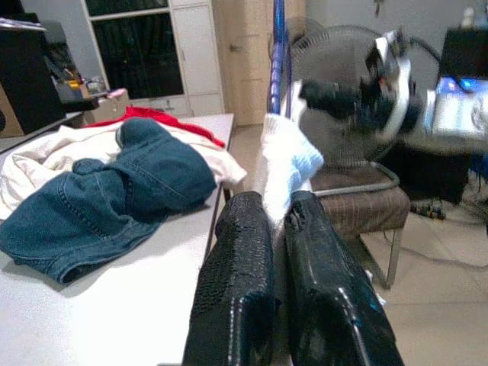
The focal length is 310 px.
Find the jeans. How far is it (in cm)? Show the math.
Location: (107, 199)
Endpoints: (30, 266), (188, 144)
Span in pixels = sqrt((188 - 30)^2 + (266 - 144)^2) = 200 px
Real span ≈ 28.2 cm
Depth = focal length * real span / span in pixels = 310 * 28.2 / 200 = 43.7 cm
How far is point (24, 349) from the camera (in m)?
0.309
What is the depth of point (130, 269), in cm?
39.4
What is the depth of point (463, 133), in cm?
32.7
